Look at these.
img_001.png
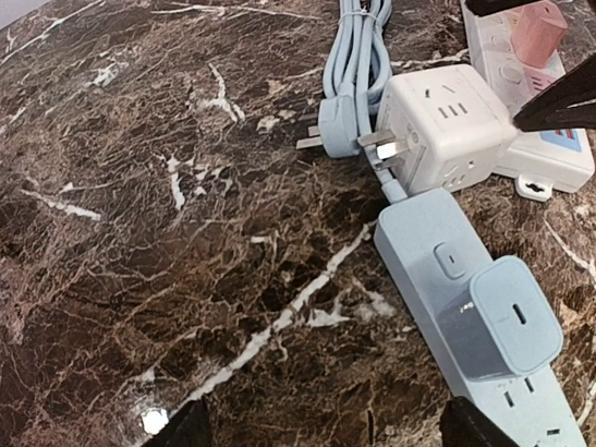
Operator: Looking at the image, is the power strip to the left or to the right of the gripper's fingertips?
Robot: right
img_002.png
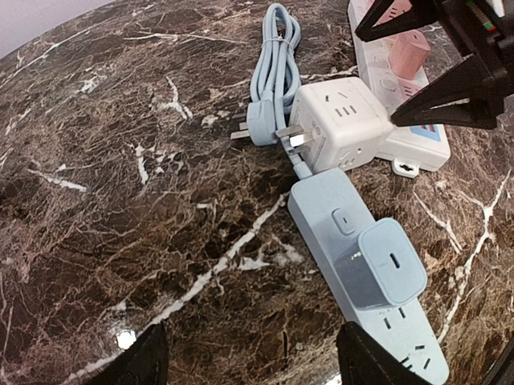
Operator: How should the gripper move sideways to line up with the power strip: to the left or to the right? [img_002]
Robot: right
